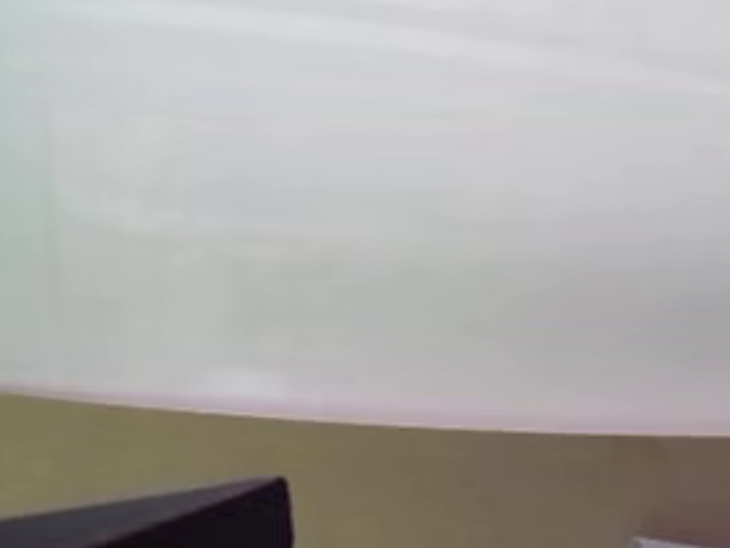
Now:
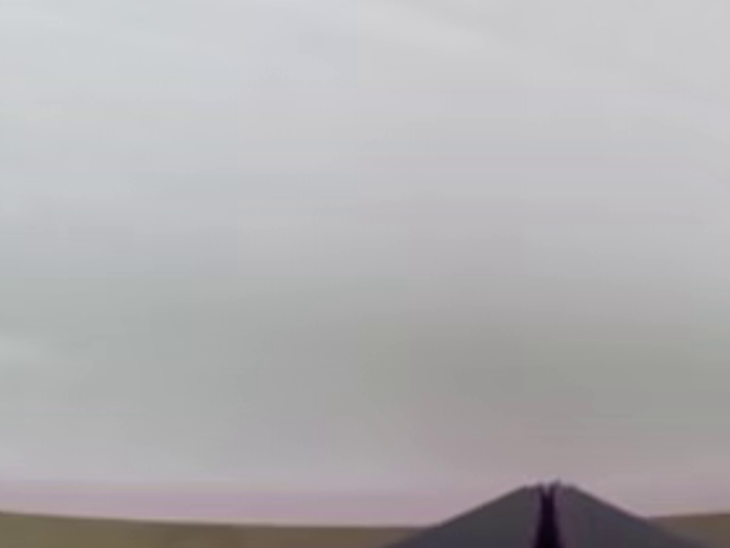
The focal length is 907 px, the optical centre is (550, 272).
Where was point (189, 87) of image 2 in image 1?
[651, 148]
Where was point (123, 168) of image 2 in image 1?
[610, 197]
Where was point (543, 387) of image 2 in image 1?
out of view
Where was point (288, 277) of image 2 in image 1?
[700, 260]
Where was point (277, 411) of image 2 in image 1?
[685, 352]
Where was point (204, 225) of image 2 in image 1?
[654, 229]
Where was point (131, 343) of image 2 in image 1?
[600, 308]
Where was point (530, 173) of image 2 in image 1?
out of view
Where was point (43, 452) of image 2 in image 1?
[527, 389]
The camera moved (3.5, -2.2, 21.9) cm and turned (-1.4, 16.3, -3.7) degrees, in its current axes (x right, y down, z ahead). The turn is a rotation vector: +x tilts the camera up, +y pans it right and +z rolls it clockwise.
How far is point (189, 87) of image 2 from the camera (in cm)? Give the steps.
Match in image 1: (651, 148)
Lens distortion: too large to triangulate
Depth by eye: about 26.8 cm
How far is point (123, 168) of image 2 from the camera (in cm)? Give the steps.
Match in image 1: (610, 197)
Lens distortion: too large to triangulate
Depth by eye: about 27.7 cm
